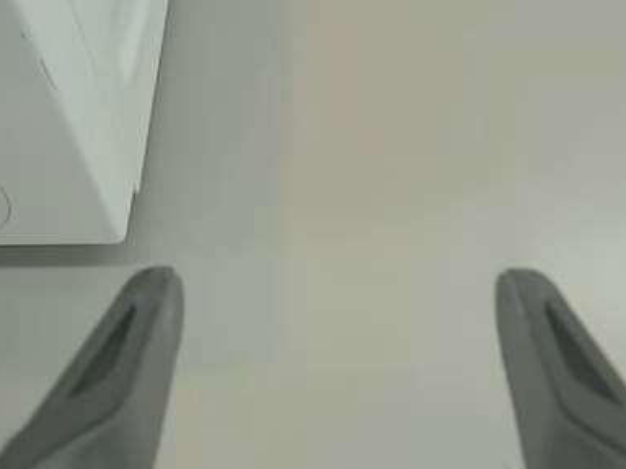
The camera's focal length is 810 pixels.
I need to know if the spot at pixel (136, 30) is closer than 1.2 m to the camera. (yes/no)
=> Yes.
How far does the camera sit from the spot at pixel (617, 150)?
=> 0.59 m.
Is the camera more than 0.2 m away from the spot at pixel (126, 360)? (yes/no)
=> No.
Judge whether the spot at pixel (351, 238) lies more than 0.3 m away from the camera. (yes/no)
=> Yes.
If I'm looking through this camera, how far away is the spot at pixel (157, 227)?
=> 0.56 m.
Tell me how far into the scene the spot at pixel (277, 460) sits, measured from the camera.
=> 0.46 m.
